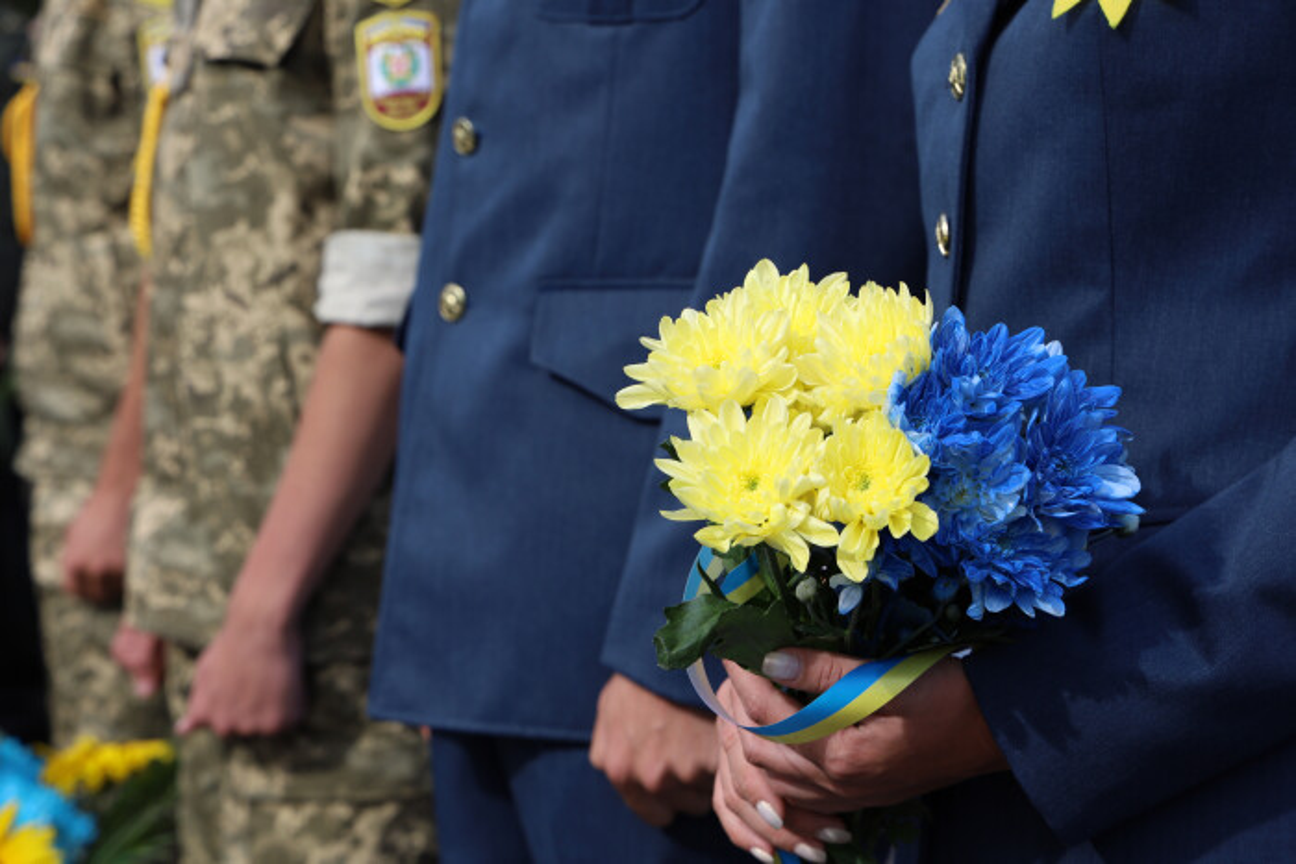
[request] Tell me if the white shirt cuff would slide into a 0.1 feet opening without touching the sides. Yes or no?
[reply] No
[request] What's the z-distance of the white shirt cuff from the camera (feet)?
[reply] 5.4 feet
